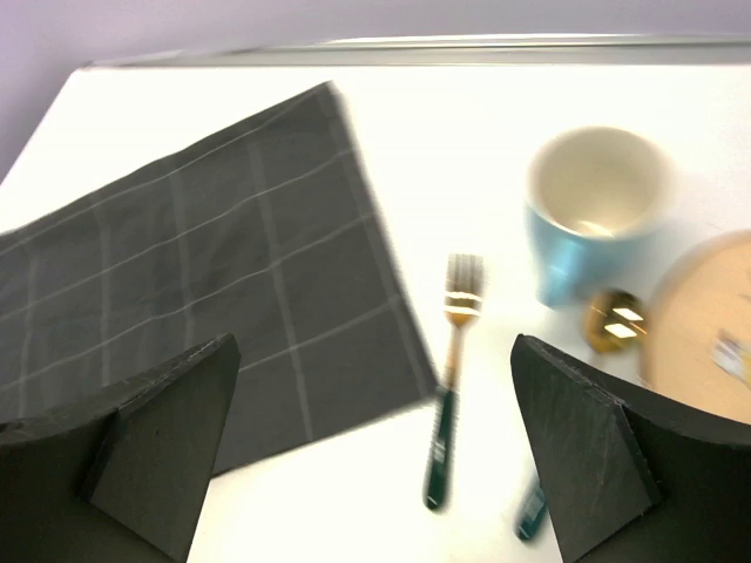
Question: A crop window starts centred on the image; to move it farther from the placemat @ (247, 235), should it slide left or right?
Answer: Right.

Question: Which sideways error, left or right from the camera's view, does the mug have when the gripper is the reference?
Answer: Right.

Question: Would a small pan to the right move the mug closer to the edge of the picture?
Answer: No.

